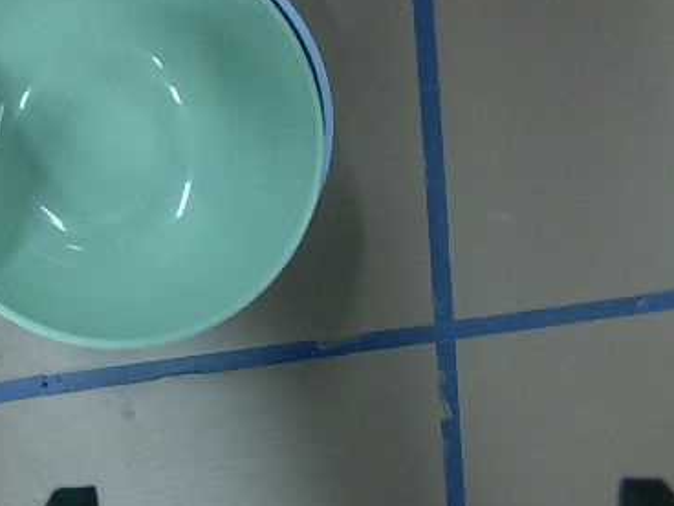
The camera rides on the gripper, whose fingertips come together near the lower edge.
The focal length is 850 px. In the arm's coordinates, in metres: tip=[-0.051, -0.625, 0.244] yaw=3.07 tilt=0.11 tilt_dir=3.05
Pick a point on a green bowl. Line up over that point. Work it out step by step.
Green bowl: at (112, 116)
Where the gripper would land: (261, 259)
Error right in the picture: about -0.065 m
Error up in the picture: about 0.070 m
Picture right, in the arm's axes = (cos(yaw), sin(yaw)) = (cos(3.07), sin(3.07)) = (-0.997, 0.072)
Picture up, in the arm's axes = (-sin(yaw), cos(yaw)) = (-0.072, -0.997)
Move = error right * picture right + error up * picture up = -0.065 * (-0.997, 0.072) + 0.070 * (-0.072, -0.997) = (0.060, -0.074) m
New position = tip + move = (-0.051, -0.625) + (0.060, -0.074) = (0.009, -0.699) m
Distance to move = sqrt(0.060^2 + (-0.074)^2) = 0.095 m
Already lined up (within 0.02 m)? 0.095 >= 0.02, so no
